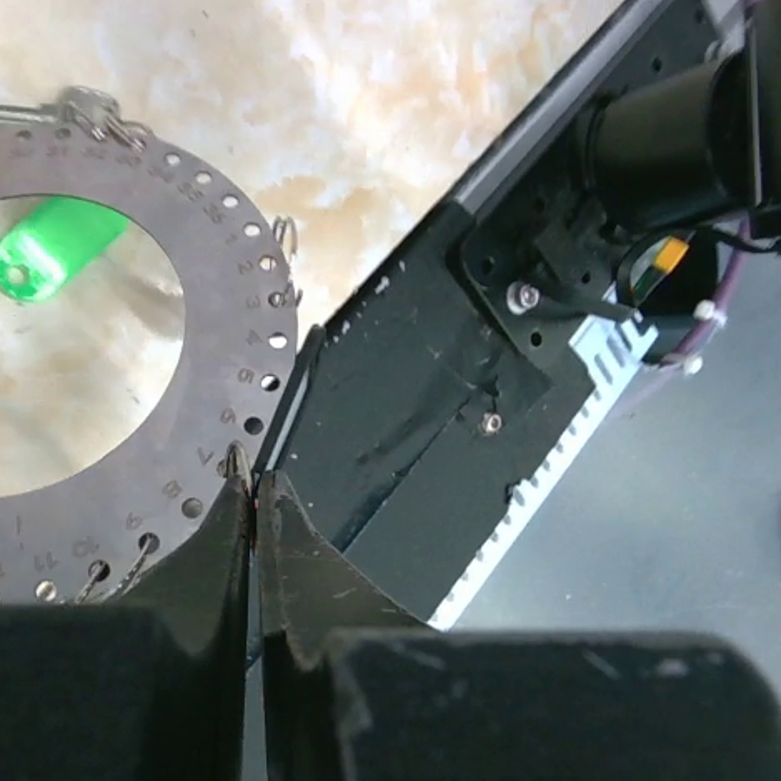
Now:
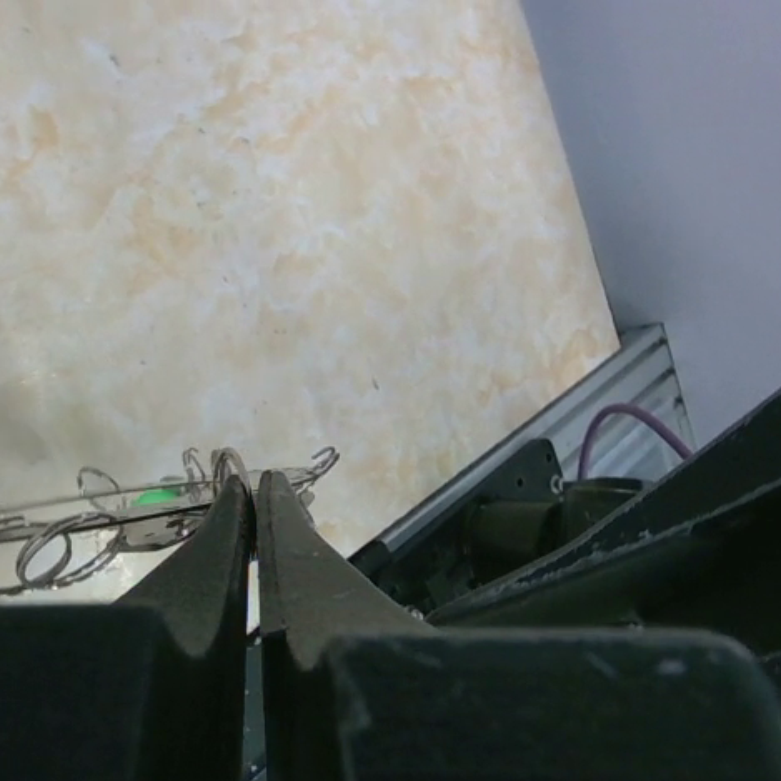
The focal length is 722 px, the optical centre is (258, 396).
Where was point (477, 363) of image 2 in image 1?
out of view
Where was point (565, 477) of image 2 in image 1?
[727, 41]
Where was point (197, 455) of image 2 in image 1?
[111, 124]
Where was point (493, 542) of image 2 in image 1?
[631, 154]
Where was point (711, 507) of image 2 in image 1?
moved
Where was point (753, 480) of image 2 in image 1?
moved
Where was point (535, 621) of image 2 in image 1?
moved
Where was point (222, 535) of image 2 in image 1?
on the gripper
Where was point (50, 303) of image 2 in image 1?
out of view
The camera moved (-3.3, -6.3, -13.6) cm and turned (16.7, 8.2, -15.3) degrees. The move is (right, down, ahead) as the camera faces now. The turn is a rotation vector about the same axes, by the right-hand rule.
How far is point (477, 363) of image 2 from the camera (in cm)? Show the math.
Match in image 1: out of view, so can't triangulate
Depth ≈ 50.8 cm
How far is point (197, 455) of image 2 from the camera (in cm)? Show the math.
Match in image 1: (111, 124)
Lens distortion: small
With the camera's turn undone = (111, 124) rotated by (-16.7, -8.2, 15.3) degrees = (63, 299)
Disparity in y = 299 − 455 = -156 px
Pixels from centre = 299 − 396 = -97 px
Depth = (focal length × move down − pixels from centre × move ahead) ÷ disparity = (722 × (-6.3) − (-97) × (-13.6)) ÷ (-156) = (-4548.6 − 1319.2) ÷ (-156) = -5867.8 ÷ (-156) = 37.6 cm
